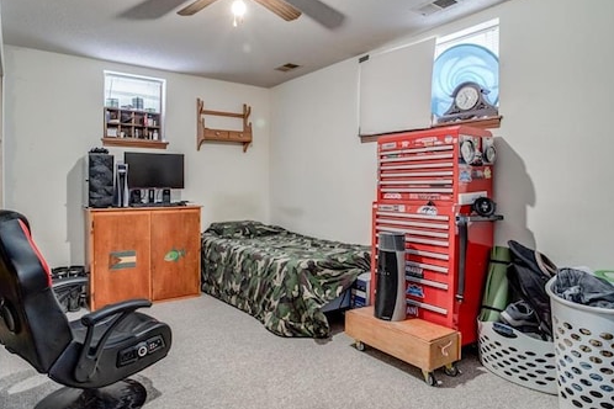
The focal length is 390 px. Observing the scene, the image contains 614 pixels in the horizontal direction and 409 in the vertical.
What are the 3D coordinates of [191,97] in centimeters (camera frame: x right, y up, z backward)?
(-142, 131, -470)

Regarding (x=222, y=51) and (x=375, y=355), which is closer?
(x=375, y=355)

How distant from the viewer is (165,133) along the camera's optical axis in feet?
14.7

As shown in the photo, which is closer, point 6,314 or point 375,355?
point 6,314

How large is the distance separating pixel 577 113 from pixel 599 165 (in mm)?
356

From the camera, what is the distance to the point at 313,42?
145 inches

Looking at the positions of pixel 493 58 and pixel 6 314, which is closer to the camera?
pixel 6 314

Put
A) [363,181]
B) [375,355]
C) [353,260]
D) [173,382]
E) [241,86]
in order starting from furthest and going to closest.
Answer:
[241,86] > [363,181] > [353,260] > [375,355] > [173,382]

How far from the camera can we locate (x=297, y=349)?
2.89 m

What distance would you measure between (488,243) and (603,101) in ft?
3.65

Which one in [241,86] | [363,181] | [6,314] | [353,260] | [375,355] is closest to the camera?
[6,314]

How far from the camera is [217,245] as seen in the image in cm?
416

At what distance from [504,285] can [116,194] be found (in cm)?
348

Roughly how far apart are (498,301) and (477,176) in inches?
33.2

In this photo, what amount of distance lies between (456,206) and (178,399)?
206 cm

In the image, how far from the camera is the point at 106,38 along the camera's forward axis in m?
3.42

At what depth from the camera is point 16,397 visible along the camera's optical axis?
2.08 meters

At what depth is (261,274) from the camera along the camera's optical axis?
135 inches

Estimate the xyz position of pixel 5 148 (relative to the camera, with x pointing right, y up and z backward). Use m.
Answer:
(-2.92, 0.54, -3.57)

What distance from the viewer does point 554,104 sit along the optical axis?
9.03 ft

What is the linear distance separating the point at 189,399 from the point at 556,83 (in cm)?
303

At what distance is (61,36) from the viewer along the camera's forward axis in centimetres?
333

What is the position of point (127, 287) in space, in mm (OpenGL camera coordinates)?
(-1776, -820, -3761)
